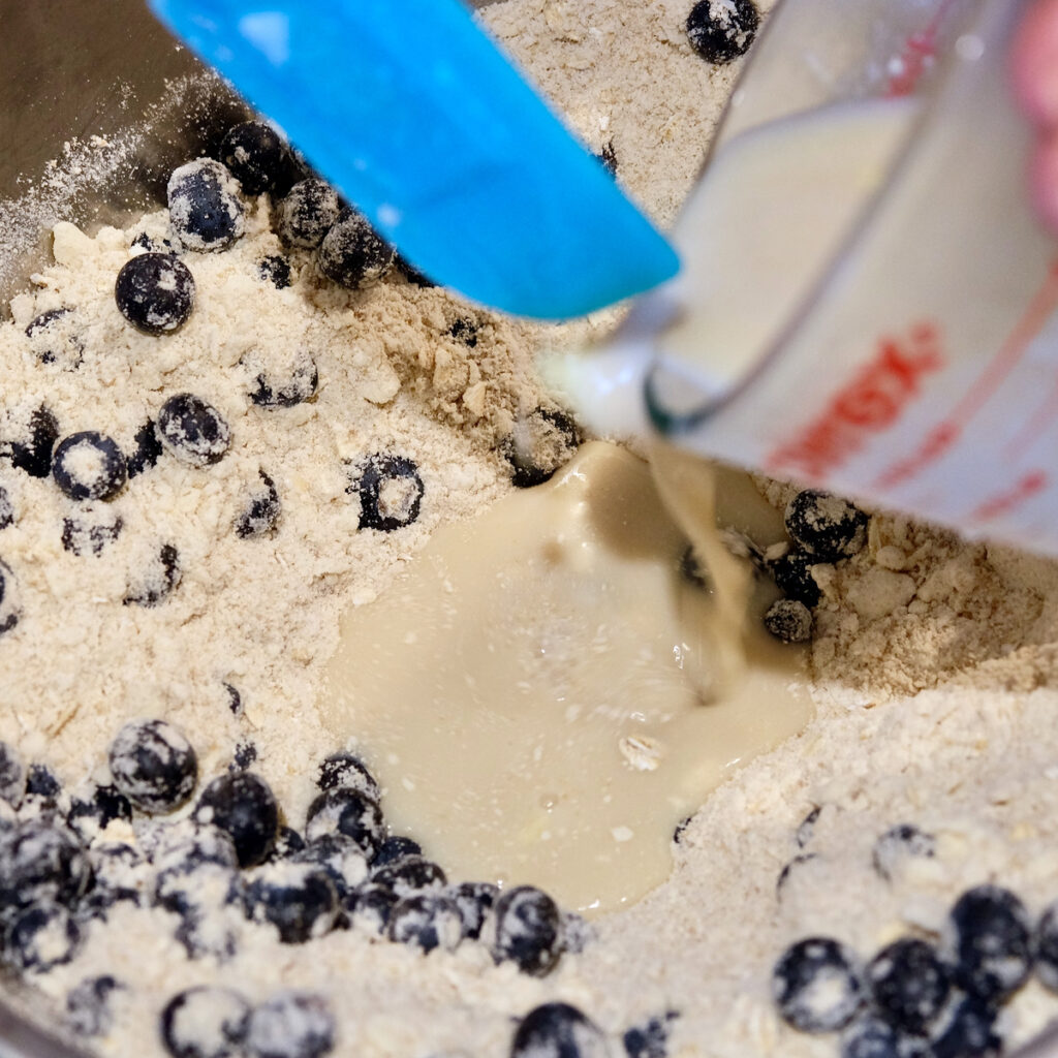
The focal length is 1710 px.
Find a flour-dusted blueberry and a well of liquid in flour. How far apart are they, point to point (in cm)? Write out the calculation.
Flour-dusted blueberry: at (989, 942), depth: about 20.6 cm
Well of liquid in flour: at (557, 688), depth: about 27.8 cm
Offset in the image plane: about 5.6 cm
Depth offset = 27.8 - 20.6 = 7.2 cm
Total distance = sqrt(offset in the image plane^2 + depth offset^2) = sqrt(5.6^2 + 7.2^2) = 9.1 cm
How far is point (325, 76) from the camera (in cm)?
20.3
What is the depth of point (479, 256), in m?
0.21
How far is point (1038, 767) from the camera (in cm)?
22.4
